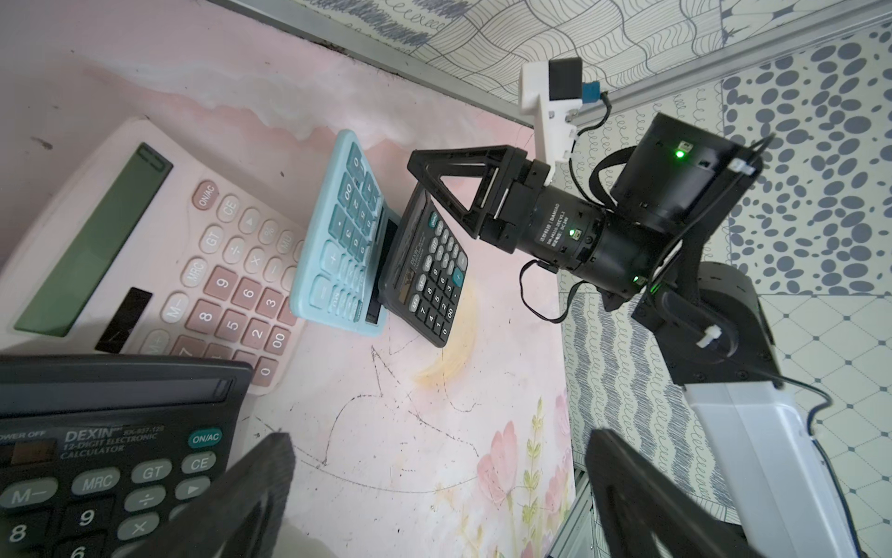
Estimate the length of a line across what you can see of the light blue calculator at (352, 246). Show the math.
True span ≈ 11.1 cm
Edge pixels: (333, 326), (371, 173)
Apparent span = √((371 − 333)² + (326 − 173)²) = 158 px
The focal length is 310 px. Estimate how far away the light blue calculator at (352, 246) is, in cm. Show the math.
Distance from the camera = focal length × true span ÷ apparent span = 310 × 11.1 ÷ 158 = 21.8 cm
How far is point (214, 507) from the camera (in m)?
0.067
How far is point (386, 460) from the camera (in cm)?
31.7
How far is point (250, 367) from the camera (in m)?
0.194
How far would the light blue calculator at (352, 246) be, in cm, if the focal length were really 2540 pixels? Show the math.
Distance from the camera = focal length × true span ÷ apparent span = 2540 × 11.1 ÷ 158 = 178.4 cm
